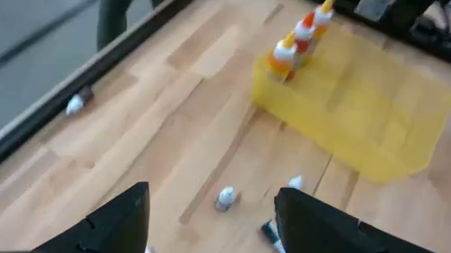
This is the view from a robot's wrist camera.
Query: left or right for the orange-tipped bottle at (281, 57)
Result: That's right.
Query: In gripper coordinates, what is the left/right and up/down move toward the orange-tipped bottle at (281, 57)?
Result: Go 11.3 cm right and 3.4 cm up.
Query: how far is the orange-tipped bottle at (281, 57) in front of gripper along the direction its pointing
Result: The orange-tipped bottle at (281, 57) is 31.1 cm ahead.
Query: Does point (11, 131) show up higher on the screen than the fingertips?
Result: Yes.
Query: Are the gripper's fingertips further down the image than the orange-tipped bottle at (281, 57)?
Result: Yes.
